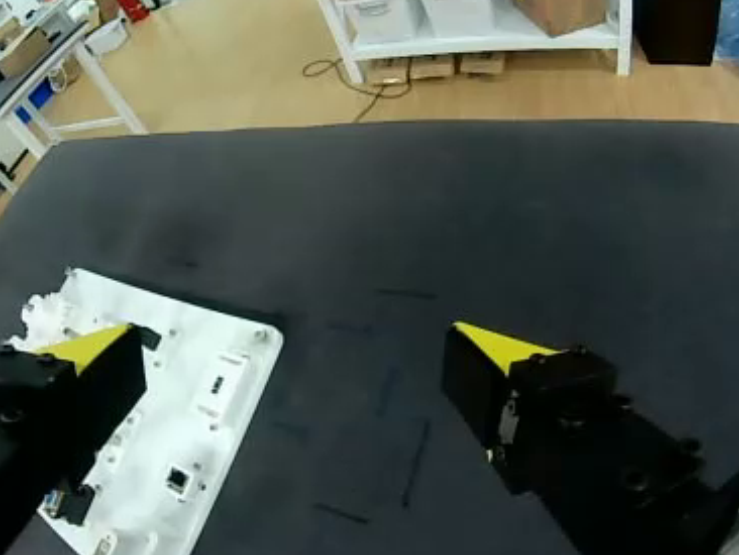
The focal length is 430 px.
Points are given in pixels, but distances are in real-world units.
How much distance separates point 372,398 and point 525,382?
0.206 m

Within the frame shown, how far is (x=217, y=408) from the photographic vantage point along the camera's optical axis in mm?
269

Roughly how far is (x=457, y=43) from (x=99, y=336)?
5.023 feet

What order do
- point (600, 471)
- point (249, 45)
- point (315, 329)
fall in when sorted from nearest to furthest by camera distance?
point (600, 471) → point (315, 329) → point (249, 45)

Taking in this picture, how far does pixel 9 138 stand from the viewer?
2.420 metres

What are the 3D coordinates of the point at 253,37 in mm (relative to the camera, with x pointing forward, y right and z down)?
(2054, -636, -1333)

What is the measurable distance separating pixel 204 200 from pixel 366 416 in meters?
0.284

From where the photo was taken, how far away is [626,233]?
271mm

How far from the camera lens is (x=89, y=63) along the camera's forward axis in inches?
52.83

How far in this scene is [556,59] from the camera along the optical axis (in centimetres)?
133.4

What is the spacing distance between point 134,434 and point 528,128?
16.60 inches

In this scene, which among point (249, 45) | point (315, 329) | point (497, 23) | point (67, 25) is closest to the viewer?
point (315, 329)

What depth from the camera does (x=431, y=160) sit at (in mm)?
360

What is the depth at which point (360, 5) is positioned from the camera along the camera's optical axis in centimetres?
127.4

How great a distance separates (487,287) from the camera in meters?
0.289

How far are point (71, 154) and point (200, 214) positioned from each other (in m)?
0.414

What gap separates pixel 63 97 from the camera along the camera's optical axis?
8.640 ft

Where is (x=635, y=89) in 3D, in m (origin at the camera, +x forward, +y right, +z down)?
(1.158, 0.939, -0.569)

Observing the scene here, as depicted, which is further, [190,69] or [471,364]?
[190,69]

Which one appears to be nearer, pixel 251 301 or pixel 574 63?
pixel 251 301

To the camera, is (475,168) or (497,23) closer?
(475,168)

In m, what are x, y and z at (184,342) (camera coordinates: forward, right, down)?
(0.329, -0.149, 0.059)

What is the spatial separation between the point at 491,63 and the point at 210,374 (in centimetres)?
145.2
